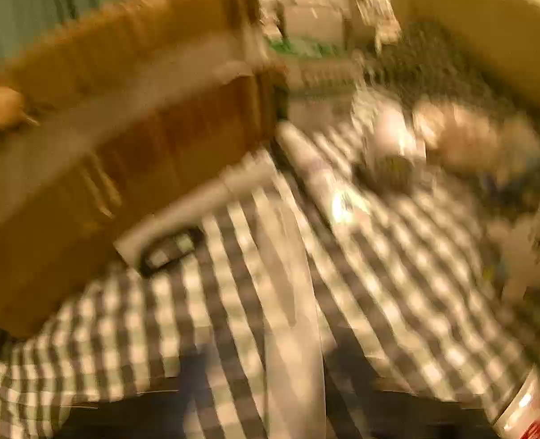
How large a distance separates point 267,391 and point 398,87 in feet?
1.354

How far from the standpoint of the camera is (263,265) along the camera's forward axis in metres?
0.150

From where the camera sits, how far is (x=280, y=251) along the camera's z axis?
0.156 metres

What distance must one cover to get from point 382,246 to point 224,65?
0.148m

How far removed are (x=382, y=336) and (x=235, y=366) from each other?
0.071 meters

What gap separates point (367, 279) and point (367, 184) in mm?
84

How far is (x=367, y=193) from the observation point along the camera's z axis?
18.8 centimetres

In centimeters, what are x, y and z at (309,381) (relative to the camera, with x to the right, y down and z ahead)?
(1.7, 7.0, 10.3)

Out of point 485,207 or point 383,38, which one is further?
point 383,38

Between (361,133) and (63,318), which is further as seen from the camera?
(361,133)

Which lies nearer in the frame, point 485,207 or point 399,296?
point 399,296

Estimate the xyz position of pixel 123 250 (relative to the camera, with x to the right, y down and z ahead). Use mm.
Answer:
(-92, 17, 155)

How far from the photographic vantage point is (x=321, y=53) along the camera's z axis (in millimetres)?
206

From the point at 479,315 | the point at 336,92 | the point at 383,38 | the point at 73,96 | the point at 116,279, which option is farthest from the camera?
the point at 383,38

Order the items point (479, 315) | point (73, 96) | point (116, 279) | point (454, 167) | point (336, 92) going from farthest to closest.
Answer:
point (336, 92), point (454, 167), point (116, 279), point (479, 315), point (73, 96)

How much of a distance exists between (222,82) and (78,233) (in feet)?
0.411

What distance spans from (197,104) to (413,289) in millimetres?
164

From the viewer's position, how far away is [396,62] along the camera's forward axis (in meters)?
0.378

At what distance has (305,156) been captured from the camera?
20.1cm

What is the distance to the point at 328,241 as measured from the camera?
0.160 m

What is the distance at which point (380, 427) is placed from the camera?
0.191ft

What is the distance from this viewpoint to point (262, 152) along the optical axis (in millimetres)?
227

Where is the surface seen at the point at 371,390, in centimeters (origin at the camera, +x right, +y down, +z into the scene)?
(3.4, 5.6, 7.4)
